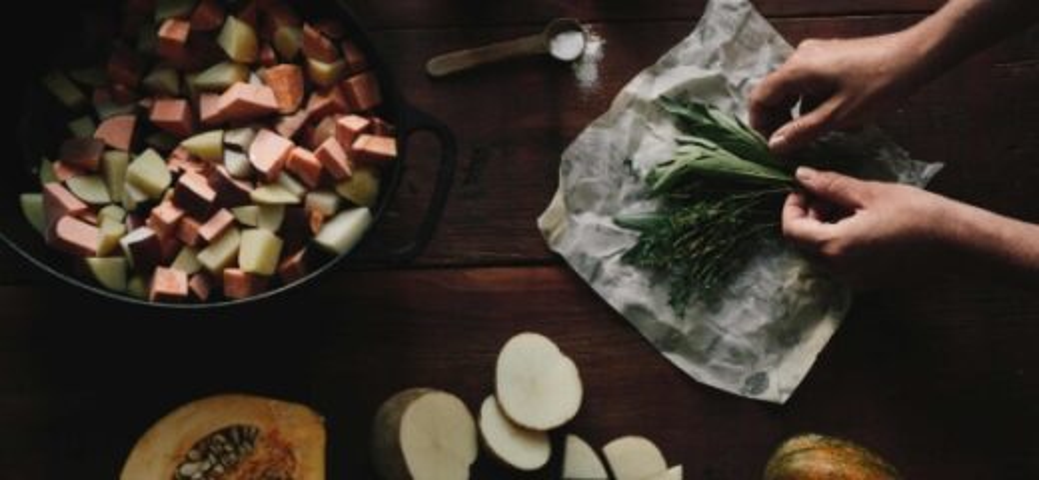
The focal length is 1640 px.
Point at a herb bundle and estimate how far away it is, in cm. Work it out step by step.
Pixel: (708, 205)
Endpoints: (676, 311), (736, 119)
Span in pixels = sqrt((736 - 676)^2 + (311 - 119)^2) = 201 px
Physical span ≈ 15.7 cm
Depth = focal length * physical span / span in pixels = 1640 * 15.7 / 201 = 128.1 cm
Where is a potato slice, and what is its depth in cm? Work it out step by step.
Pixel: (536, 383)
Endpoints: (512, 339), (560, 425)
Span in pixels = sqrt((560 - 512)^2 + (425 - 339)^2) = 98 px
Physical span ≈ 7.5 cm
Depth = focal length * physical span / span in pixels = 1640 * 7.5 / 98 = 125.5 cm
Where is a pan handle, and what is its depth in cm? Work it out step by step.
Pixel: (438, 195)
Endpoints: (402, 263), (438, 121)
Span in pixels = sqrt((438 - 402)^2 + (263 - 121)^2) = 146 px
Physical span ≈ 10.6 cm
Depth = focal length * physical span / span in pixels = 1640 * 10.6 / 146 = 119.1 cm
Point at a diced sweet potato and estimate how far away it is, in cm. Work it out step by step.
Pixel: (246, 103)
Endpoints: (216, 109), (276, 99)
Span in pixels = sqrt((276 - 216)^2 + (109 - 99)^2) = 61 px
Physical span ≈ 4.4 cm
Depth = focal length * physical span / span in pixels = 1640 * 4.4 / 61 = 118.3 cm
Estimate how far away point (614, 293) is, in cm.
129.2
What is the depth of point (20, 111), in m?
1.23
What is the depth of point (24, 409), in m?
1.25
